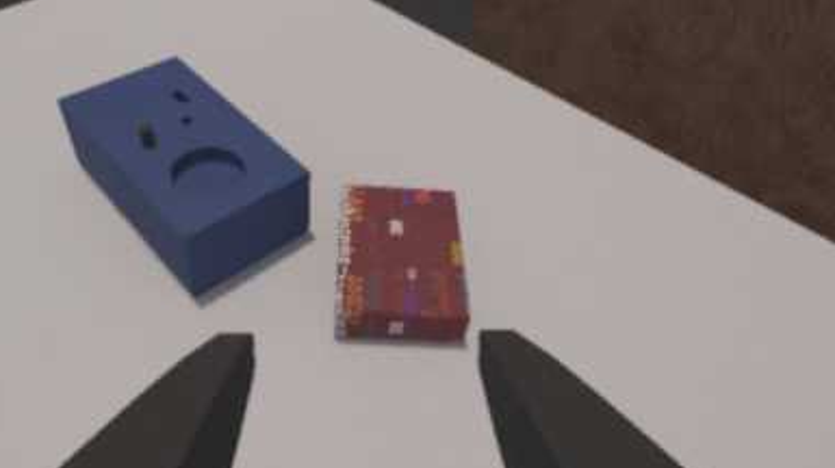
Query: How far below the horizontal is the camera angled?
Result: 48 degrees
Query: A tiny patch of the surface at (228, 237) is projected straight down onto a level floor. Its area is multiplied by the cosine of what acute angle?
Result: 90 degrees
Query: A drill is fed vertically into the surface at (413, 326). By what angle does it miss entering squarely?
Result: 89 degrees
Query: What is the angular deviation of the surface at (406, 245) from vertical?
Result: 90 degrees
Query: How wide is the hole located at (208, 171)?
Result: 1 in
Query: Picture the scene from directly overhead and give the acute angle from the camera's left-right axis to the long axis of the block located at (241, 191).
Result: 44 degrees
